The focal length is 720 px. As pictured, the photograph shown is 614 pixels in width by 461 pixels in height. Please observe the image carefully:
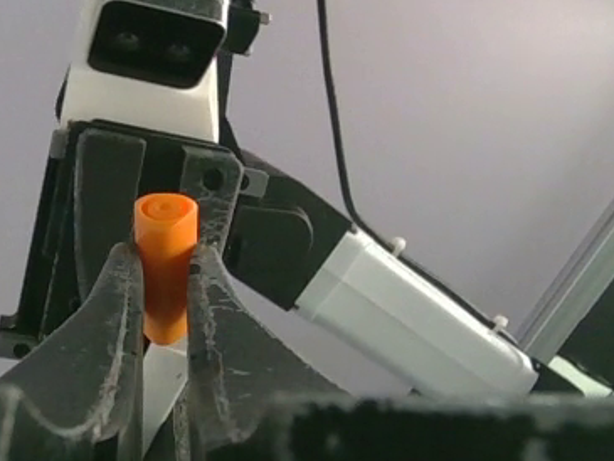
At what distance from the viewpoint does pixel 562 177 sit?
821mm

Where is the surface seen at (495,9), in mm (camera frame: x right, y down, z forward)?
(190, -229, 774)

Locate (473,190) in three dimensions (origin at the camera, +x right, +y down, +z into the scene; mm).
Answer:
(170, -43, 802)

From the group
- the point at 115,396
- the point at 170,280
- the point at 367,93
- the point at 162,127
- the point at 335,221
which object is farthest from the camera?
the point at 367,93

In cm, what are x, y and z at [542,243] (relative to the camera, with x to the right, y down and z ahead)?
(24.5, 1.1, 82.9)

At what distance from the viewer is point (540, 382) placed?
47.9 cm

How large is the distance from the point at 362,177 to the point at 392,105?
0.265 ft

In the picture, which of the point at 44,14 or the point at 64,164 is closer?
the point at 64,164

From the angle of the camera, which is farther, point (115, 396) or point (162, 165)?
point (162, 165)

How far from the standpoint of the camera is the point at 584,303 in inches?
33.16

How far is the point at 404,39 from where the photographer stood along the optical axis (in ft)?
2.488

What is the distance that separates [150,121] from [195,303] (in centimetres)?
15.4

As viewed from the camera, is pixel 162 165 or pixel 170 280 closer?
pixel 170 280

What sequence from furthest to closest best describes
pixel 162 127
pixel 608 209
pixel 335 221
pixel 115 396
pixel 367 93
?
pixel 608 209 > pixel 367 93 > pixel 335 221 > pixel 162 127 > pixel 115 396

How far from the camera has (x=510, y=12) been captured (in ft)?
2.554

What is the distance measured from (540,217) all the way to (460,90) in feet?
0.538

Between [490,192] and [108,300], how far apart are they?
0.732 metres

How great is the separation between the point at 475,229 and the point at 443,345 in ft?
1.281

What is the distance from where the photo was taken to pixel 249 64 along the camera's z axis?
72.3 centimetres

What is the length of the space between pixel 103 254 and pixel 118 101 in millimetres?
57

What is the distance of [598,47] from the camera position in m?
0.806

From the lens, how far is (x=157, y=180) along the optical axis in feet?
0.792

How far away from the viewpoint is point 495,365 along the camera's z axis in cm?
45.5
